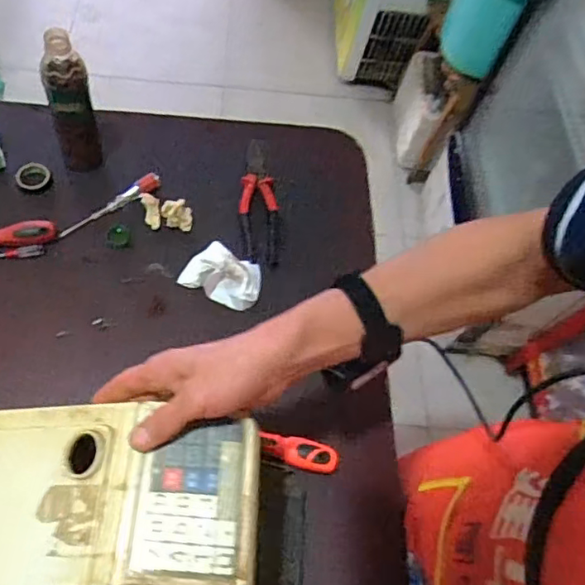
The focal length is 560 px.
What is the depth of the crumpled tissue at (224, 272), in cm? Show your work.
Edge pixels: (186, 264), (258, 299)
Physical span ≈ 10.7 cm
Apparent span = √((258 - 186)² + (299 - 264)²) = 80 px
Distance from the camera = focal length × physical span / apparent span = 560 × 10.7 / 80 = 74.9 cm
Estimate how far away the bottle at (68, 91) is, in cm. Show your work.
Edge pixels: (51, 28), (88, 172)
Physical span ≈ 19.9 cm
Apparent span = √((88 - 51)² + (172 - 28)²) = 149 px
Distance from the camera = focal length × physical span / apparent span = 560 × 19.9 / 149 = 74.8 cm
